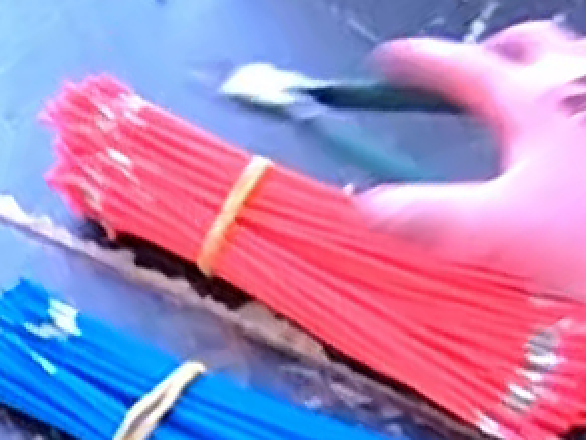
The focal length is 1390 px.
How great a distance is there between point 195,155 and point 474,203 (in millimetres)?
150

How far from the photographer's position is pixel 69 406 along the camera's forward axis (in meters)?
0.495

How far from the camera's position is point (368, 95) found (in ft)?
1.736

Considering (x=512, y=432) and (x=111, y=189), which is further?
(x=111, y=189)

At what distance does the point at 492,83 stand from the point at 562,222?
0.218ft

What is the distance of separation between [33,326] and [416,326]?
5.71 inches

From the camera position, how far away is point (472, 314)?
1.743ft

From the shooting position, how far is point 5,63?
660 mm

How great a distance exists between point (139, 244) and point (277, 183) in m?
0.063

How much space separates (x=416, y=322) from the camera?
1.745 feet

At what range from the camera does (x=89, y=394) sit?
0.497m

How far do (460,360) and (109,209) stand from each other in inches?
6.04

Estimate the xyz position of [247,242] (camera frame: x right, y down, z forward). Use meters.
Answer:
(-0.018, 0.009, 0.547)

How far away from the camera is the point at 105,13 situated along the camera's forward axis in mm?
701

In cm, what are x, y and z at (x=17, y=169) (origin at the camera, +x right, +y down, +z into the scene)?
(-12.0, -2.2, 60.4)

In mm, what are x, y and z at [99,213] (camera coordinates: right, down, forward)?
(-79, -2, 563)

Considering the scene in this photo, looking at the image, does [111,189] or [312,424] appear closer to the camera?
[312,424]

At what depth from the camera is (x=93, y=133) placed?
56.9 cm

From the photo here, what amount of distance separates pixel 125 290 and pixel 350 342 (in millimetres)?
96

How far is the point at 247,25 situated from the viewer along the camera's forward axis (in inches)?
27.72
